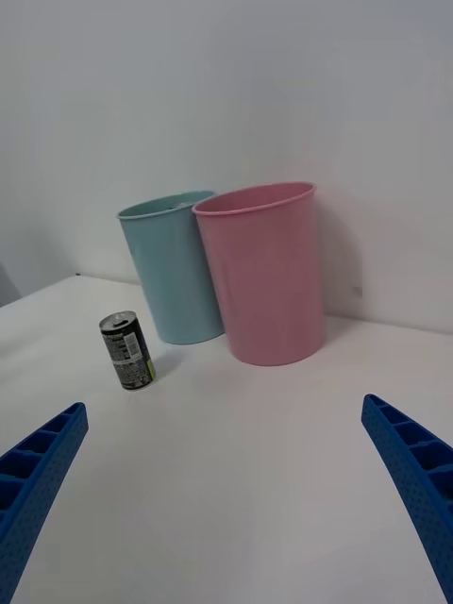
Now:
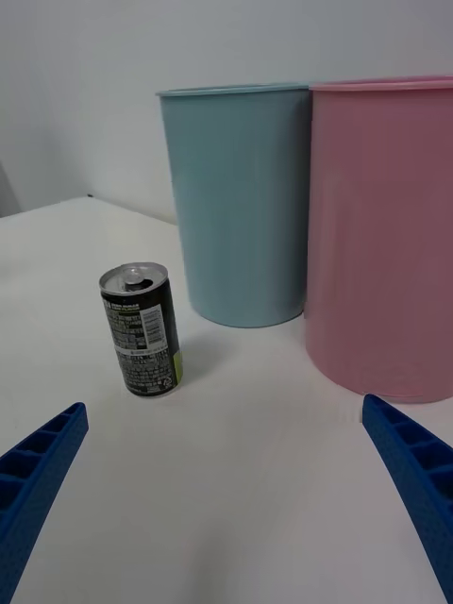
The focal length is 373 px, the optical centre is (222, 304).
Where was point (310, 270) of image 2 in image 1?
[218, 300]
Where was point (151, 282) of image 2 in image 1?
[127, 321]
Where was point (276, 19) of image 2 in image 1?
[183, 156]
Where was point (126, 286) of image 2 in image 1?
[114, 325]
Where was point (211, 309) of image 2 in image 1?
[170, 335]
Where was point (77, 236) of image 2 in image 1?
[74, 306]
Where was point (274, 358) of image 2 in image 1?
[210, 356]
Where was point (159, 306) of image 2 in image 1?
[133, 333]
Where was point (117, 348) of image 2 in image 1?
[113, 362]
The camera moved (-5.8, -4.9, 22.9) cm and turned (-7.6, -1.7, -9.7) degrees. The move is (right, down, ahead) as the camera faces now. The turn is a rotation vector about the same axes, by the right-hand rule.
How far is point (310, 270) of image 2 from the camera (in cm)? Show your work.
In image 1: (218, 300)
Lens distortion: small
Corrected for the turn = (218, 300) rotated by (7.6, 1.7, 9.7) degrees = (234, 251)
Disparity in x = 234 - 310 = -76 px
Pixels from centre = 234 - 222 = 12 px
Depth = (focal length · move right - pixels from centre · move ahead) / disparity = (373 · (-5.8) - 12 · 22.9) / (-76) = (-2163.4 - 274.8) / (-76) = -2438.2 / (-76) = 32.1 cm
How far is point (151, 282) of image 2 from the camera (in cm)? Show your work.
In image 1: (127, 321)
Lens distortion: small
Corrected for the turn = (127, 321) rotated by (7.6, 1.7, 9.7) degrees = (141, 256)
Disparity in y = 256 - 282 = -26 px
Pixels from centre = 256 - 304 = -48 px
Depth = (focal length · move down - pixels from centre · move ahead) / disparity = (373 · (-4.9) - (-48) · 22.9) / (-26) = (-1827.7 - (-1099.2)) / (-26) = -728.5 / (-26) = 28.0 cm
